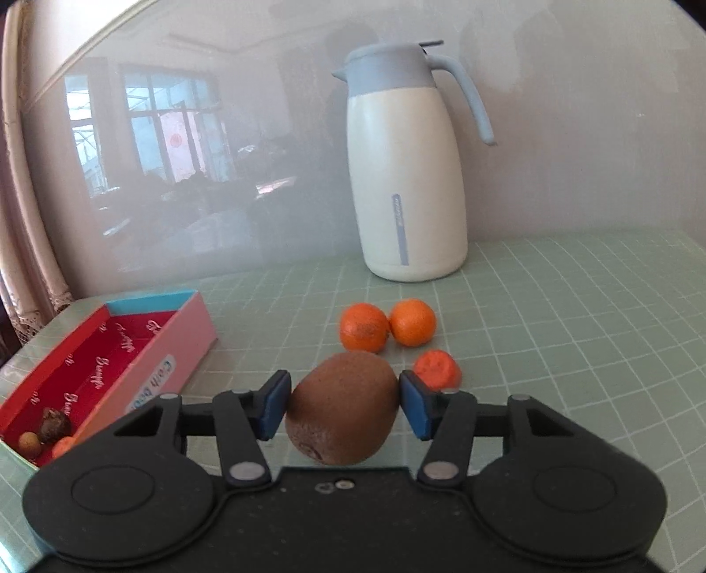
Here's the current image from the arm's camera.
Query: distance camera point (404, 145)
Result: It's roughly 29.1 cm from the lens.
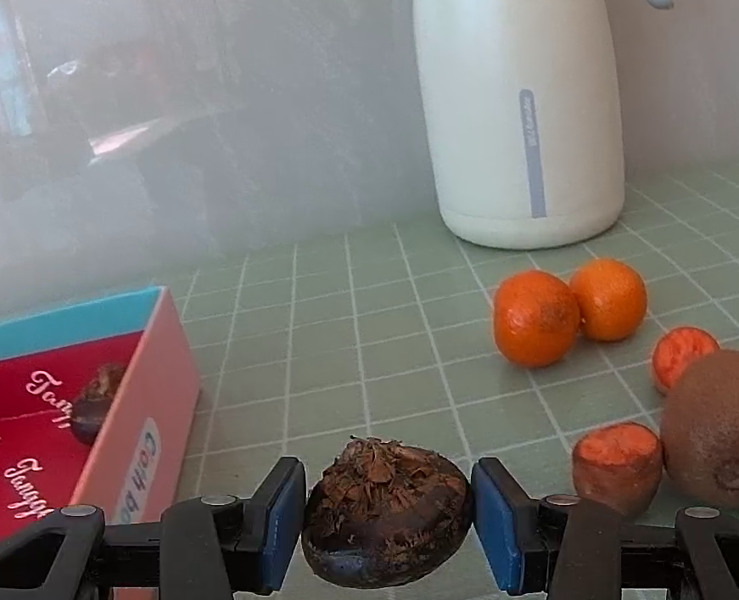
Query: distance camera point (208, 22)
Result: It's roughly 42.7 cm from the lens.
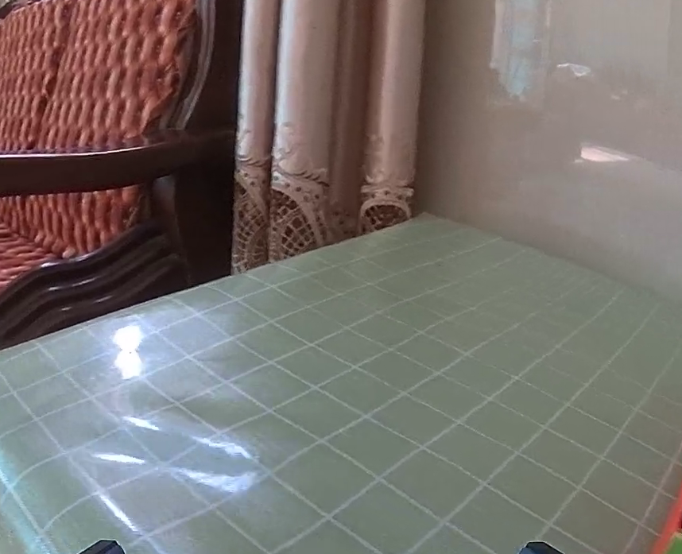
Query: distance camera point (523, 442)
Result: It's roughly 28.7 cm from the lens.
